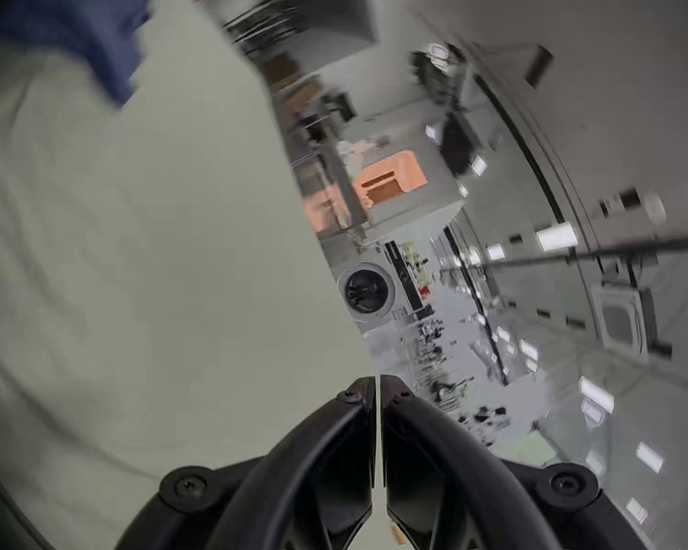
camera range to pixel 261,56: 4.26 m.
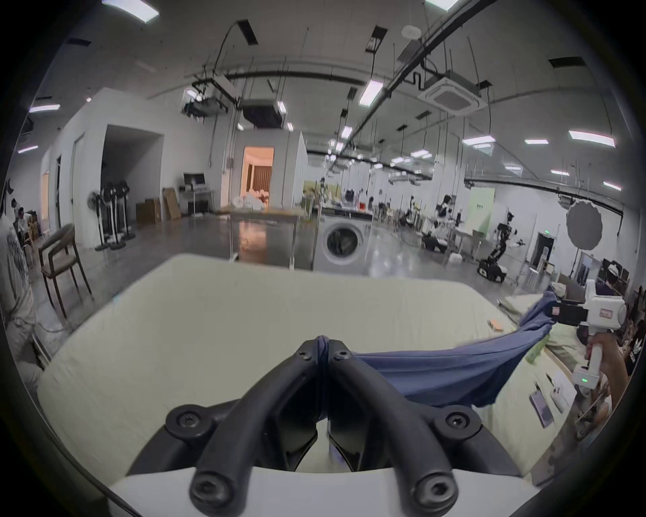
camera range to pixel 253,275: 0.88 m.
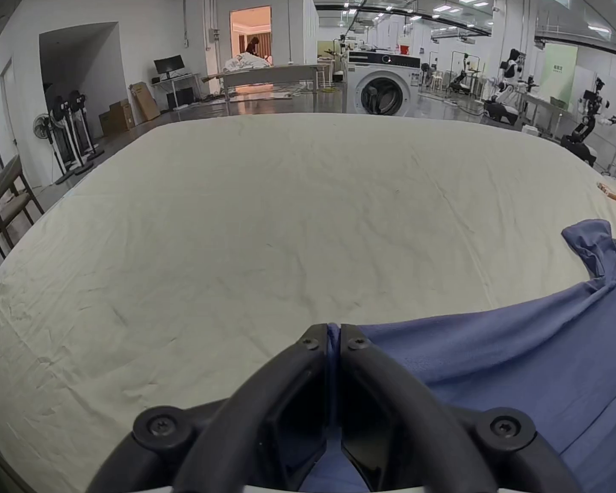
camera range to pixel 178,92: 4.27 m.
